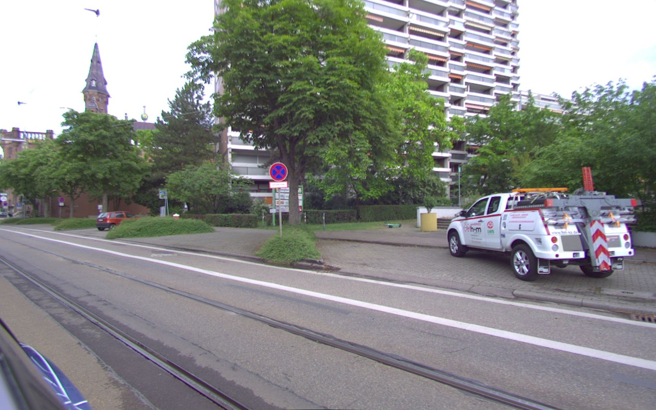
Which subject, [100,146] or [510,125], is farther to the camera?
[510,125]

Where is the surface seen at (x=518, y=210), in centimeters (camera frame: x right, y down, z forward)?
(423, 15, 738)

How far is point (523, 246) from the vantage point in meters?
7.32

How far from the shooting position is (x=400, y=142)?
567 inches

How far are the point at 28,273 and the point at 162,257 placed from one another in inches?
142

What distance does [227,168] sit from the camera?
29.7m

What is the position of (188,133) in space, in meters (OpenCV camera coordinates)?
(-13.98, -7.18, 35.48)

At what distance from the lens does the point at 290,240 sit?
10.7 metres

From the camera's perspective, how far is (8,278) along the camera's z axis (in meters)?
7.86

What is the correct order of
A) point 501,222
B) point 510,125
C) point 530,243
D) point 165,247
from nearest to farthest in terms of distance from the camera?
point 530,243, point 501,222, point 165,247, point 510,125

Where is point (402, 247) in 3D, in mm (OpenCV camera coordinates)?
(2995, 1574, 12791)

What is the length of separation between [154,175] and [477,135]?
34.1m

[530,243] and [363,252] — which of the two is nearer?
[530,243]

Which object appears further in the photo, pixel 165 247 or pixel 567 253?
pixel 165 247

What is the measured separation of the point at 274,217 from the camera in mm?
28822

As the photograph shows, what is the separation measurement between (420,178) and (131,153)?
28145mm

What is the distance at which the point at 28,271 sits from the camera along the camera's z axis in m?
8.91

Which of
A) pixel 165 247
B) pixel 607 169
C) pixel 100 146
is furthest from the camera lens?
pixel 100 146

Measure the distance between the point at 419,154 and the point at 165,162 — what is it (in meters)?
24.3

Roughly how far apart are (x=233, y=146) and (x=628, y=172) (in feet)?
93.9

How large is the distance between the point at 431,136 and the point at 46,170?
41.8 metres

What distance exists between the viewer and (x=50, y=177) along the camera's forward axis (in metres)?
37.4

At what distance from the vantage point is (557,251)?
20.6 ft
